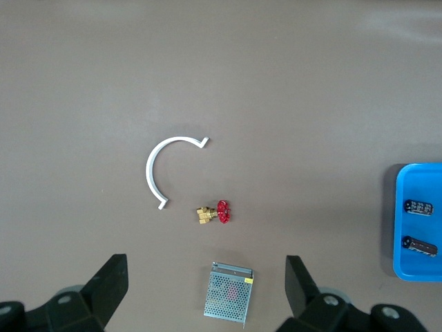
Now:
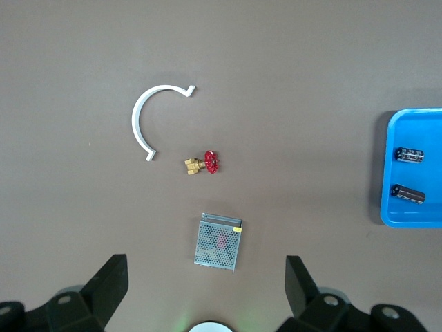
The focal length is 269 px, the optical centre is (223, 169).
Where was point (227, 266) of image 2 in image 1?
[238, 319]
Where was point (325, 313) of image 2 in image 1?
on the gripper
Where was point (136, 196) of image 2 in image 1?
[146, 243]
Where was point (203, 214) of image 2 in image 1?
[213, 263]
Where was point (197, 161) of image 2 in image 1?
[209, 210]
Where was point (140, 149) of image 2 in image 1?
[152, 197]
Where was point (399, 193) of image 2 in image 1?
[411, 245]
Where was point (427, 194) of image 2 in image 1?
[438, 246]
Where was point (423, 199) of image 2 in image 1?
[436, 252]
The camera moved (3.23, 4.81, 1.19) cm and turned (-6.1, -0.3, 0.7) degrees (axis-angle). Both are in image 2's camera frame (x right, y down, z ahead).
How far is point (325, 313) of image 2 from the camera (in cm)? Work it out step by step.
In image 1: it moves with the camera, so can't triangulate
Depth ~ 9.7 cm
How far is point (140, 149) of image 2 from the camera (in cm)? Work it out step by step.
In image 1: (152, 197)
Lens distortion: small
With the camera's turn undone = (152, 197) rotated by (6.1, 0.3, -0.7) degrees = (154, 169)
Shift in y = 169 - 149 = 20 px
Pixels from centre = 169 - 169 = 0 px
Depth = (focal length * move down - pixels from centre * move ahead) / shift = (269 * 4.81 - 0 * 1.19) / 20 = (1293.89 - 0) / 20 = 1293.89 / 20 = 64.7 cm
